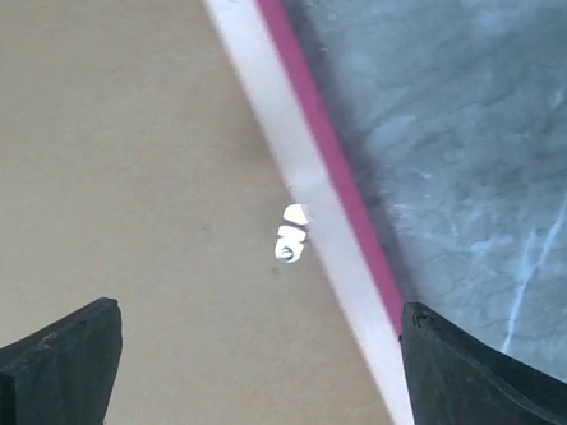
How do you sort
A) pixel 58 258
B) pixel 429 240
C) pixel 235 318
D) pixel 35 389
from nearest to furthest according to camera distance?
1. pixel 35 389
2. pixel 429 240
3. pixel 235 318
4. pixel 58 258

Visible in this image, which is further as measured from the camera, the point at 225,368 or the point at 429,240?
the point at 225,368

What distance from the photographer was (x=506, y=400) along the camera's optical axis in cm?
7.9

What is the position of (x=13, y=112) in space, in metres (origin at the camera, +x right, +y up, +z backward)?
(-0.108, 0.040, -0.221)

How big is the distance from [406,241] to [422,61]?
0.196 feet

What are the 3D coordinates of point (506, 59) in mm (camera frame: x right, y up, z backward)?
(63, 43, -159)

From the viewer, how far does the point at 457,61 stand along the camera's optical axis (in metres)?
0.163

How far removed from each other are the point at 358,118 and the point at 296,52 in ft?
0.092

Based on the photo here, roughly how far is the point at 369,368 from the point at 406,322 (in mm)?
70

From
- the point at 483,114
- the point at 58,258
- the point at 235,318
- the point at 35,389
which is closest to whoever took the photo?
the point at 35,389

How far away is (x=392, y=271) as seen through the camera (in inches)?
7.61

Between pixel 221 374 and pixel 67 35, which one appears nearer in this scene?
pixel 67 35

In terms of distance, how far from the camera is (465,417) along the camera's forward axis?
0.094 metres

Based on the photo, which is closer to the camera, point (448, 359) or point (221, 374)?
point (448, 359)

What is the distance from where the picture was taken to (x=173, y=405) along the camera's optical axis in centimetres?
24.8

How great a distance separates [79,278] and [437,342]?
17.3cm

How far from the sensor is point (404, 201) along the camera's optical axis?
7.30 inches

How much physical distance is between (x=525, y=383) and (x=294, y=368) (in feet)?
0.452

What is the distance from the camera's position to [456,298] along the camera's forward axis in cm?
19.2

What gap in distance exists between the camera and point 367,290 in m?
0.187

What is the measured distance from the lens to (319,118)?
0.176 metres

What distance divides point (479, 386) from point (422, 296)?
0.110 metres

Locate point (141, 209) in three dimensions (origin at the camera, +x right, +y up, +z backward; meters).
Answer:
(-0.055, 0.001, -0.214)
